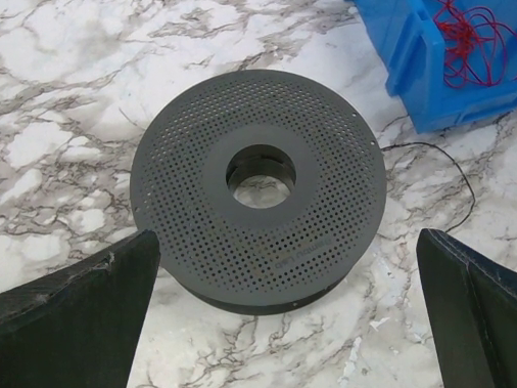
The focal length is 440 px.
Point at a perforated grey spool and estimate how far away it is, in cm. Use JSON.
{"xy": [257, 122], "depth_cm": 36.5}
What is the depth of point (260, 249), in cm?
32.4
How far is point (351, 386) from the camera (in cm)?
35.5
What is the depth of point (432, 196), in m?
0.426
